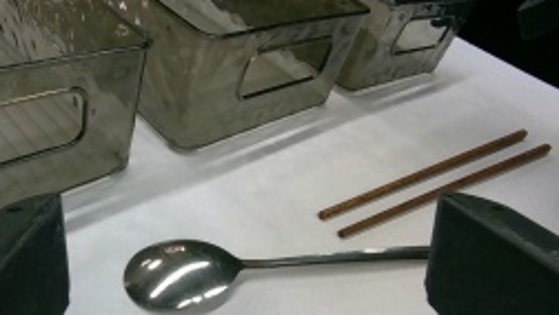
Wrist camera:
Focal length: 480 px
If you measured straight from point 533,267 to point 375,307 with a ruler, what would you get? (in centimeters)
17 centimeters
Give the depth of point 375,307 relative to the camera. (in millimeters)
237 millimeters
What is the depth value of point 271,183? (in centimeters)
29 centimeters
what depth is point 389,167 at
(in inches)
13 inches
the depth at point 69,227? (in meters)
0.21 meters
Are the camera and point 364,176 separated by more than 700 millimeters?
no
